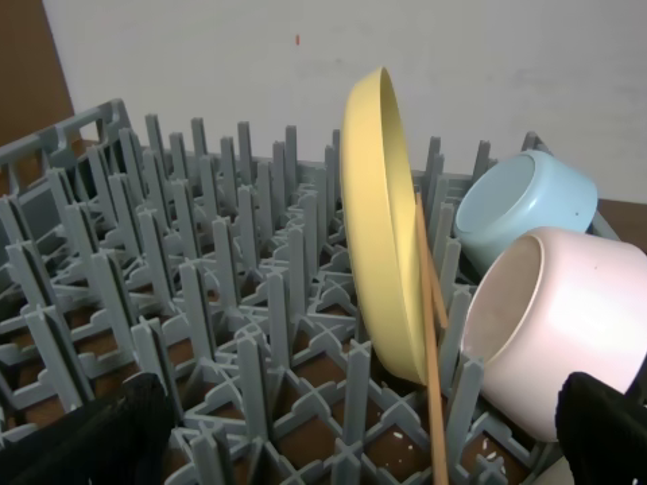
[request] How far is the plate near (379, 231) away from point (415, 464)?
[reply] 15.3 centimeters.
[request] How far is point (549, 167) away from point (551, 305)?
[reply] 15.8 centimeters.
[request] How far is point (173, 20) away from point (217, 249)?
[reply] 41.4 centimeters.
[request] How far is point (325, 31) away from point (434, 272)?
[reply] 38.2 centimeters.
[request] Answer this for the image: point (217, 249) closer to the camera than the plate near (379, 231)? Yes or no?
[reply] No.
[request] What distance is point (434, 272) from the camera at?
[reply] 29.8 centimeters.
